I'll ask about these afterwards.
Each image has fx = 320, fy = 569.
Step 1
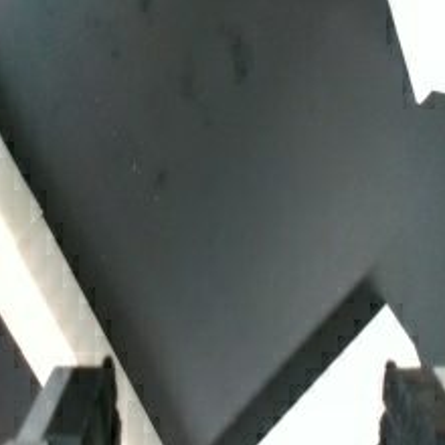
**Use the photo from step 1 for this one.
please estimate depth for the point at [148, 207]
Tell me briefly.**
7.5 inches, roughly.

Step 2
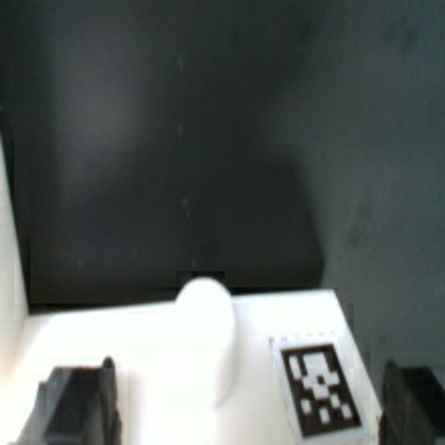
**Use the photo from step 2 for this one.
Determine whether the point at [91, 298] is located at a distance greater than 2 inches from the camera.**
Yes

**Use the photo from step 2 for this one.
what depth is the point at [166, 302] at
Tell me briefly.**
Roughly 4.6 inches.

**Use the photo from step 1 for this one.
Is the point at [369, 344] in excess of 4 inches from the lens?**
Yes

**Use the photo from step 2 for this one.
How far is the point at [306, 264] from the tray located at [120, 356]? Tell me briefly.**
Best guess: 2.8 inches.

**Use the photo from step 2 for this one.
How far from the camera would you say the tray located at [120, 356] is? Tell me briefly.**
That's 3.6 inches.

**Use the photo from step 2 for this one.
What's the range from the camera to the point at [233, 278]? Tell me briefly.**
That's 4.8 inches.

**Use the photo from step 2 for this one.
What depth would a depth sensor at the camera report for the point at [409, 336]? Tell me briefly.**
That's 5.9 inches.

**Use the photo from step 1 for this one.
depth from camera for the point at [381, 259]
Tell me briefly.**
I'd estimate 7.9 inches.

